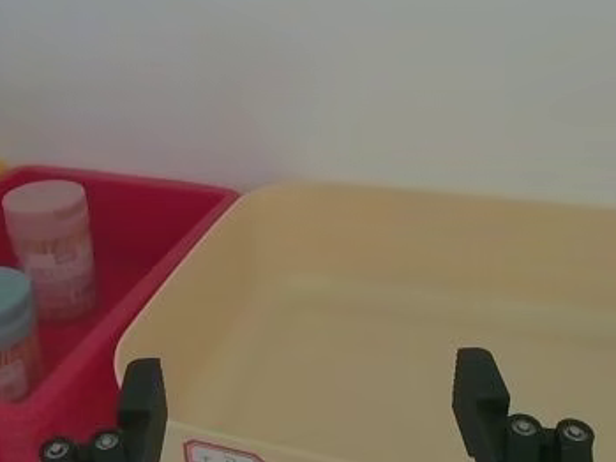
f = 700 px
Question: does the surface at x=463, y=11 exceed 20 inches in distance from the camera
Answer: no

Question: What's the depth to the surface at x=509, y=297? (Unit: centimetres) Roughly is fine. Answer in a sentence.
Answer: The range from the camera to the surface at x=509, y=297 is 46 centimetres.

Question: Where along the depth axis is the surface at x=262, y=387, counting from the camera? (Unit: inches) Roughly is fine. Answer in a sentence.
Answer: The surface at x=262, y=387 has a depth from the camera of 15 inches.

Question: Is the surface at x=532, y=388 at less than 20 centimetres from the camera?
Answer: no

